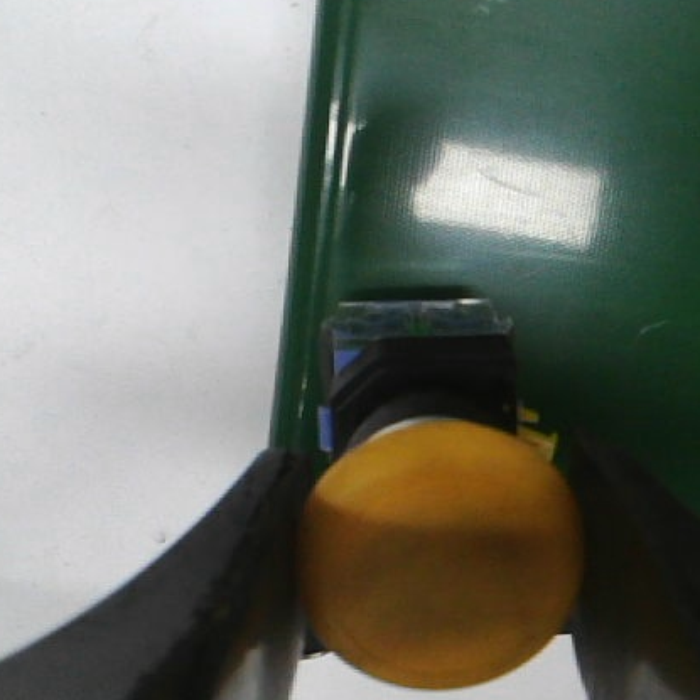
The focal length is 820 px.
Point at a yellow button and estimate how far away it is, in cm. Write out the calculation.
Position in the image: (441, 530)
Edges: (299, 554), (582, 554)
Span in the image = 582 - 299 = 283 px
Actual span: about 3.8 cm
Depth = focal length * actual span / span in the image = 820 * 3.8 / 283 = 11.0 cm
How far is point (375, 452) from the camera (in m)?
0.110
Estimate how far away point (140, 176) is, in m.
0.249
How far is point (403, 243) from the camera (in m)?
0.189
